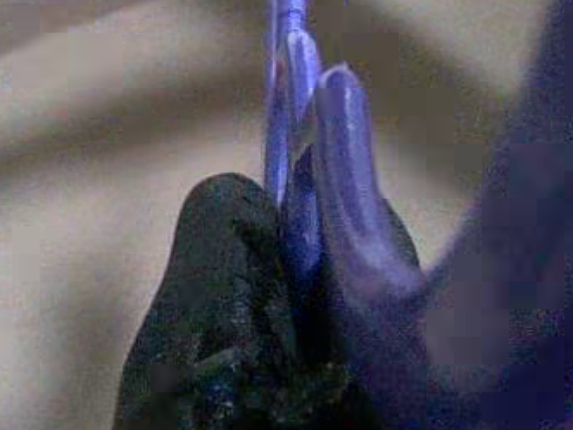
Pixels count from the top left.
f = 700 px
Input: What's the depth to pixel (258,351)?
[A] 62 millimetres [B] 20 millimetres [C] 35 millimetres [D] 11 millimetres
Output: A
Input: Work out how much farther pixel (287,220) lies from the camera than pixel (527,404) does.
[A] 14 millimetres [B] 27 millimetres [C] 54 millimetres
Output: B
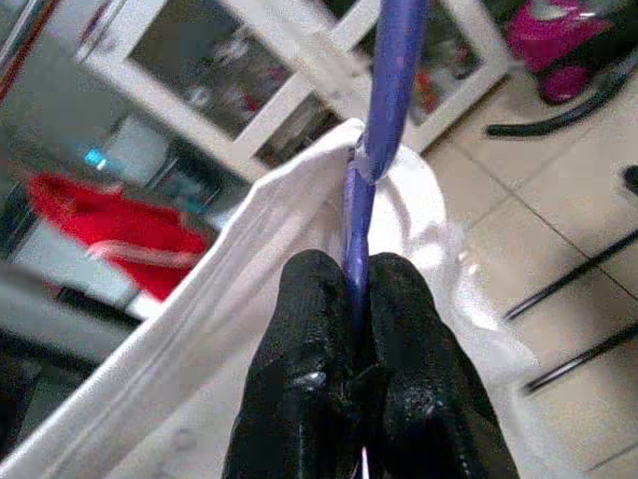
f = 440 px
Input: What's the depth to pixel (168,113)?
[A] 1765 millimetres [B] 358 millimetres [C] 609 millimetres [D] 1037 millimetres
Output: D
